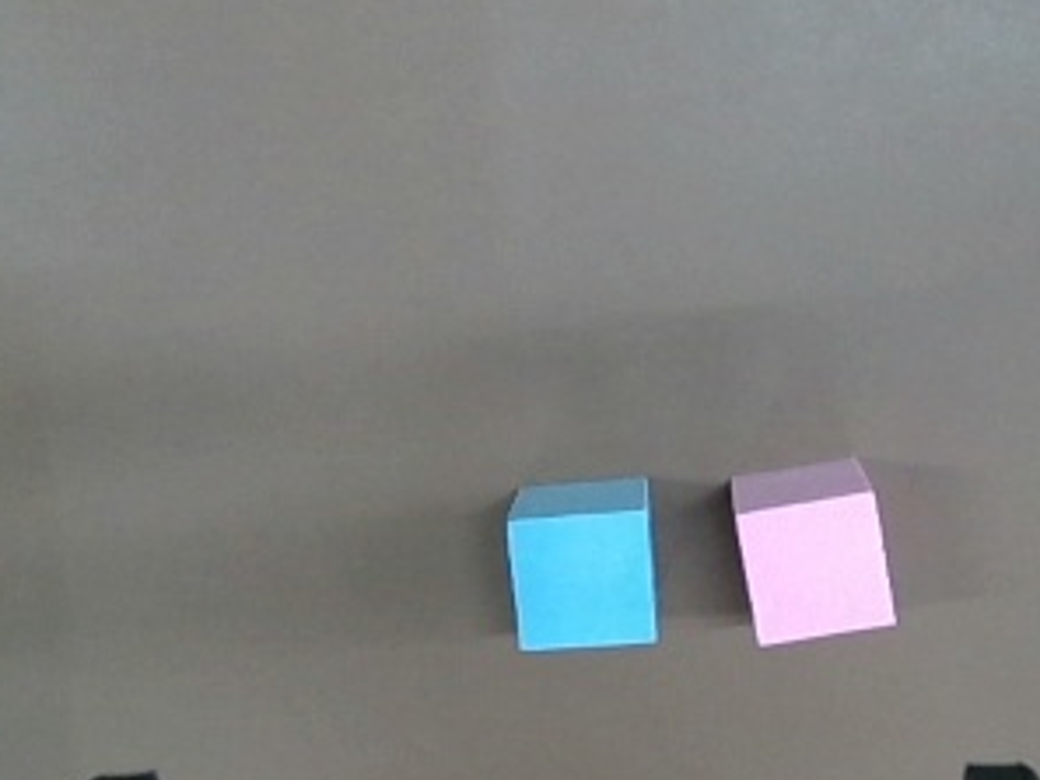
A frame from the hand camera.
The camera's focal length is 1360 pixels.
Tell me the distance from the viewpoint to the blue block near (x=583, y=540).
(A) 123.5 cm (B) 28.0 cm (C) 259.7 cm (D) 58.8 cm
D
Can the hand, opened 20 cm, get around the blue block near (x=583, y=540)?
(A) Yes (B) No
A
